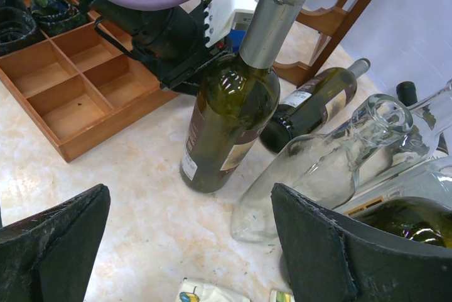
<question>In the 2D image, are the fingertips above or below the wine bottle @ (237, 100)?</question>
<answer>Below.</answer>
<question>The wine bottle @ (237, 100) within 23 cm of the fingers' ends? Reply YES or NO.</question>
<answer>YES.</answer>
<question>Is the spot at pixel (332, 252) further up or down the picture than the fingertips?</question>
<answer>Down.</answer>
